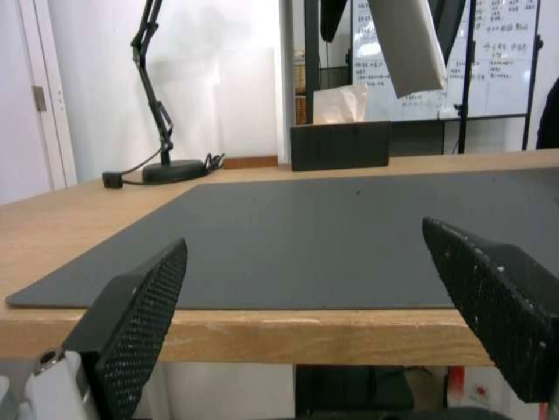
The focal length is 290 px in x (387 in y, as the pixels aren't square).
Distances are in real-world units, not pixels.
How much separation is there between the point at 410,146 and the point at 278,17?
93.80 inches

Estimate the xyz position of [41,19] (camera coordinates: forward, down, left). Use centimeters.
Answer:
(67.3, -34.3, 57.3)

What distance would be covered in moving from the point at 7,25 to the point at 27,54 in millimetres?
49

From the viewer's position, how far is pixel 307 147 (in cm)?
67.5

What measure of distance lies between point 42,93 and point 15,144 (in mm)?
116

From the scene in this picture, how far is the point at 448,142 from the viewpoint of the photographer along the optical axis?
2707 mm

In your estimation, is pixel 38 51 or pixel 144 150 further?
pixel 144 150

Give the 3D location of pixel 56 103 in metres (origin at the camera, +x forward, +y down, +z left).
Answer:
(0.710, -0.202, 0.567)

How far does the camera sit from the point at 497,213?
341 millimetres

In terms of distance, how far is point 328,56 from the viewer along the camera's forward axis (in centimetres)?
261.9

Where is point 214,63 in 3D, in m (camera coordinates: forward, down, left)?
(0.791, -0.306, 0.183)

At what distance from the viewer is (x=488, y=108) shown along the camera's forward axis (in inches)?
93.05

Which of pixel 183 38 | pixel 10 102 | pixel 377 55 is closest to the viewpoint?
pixel 10 102

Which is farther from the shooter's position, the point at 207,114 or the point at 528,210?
the point at 207,114

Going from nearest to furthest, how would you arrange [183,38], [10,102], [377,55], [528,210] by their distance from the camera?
1. [528,210]
2. [10,102]
3. [183,38]
4. [377,55]

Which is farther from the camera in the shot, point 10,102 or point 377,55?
point 377,55

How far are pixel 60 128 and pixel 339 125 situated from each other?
2.320 feet

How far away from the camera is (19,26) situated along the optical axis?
0.630 metres

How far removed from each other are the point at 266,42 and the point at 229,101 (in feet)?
0.521

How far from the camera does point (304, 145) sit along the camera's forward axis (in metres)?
0.675

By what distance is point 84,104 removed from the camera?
32.81 inches

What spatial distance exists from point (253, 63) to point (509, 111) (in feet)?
8.334

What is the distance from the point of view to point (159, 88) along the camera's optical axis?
81.6cm
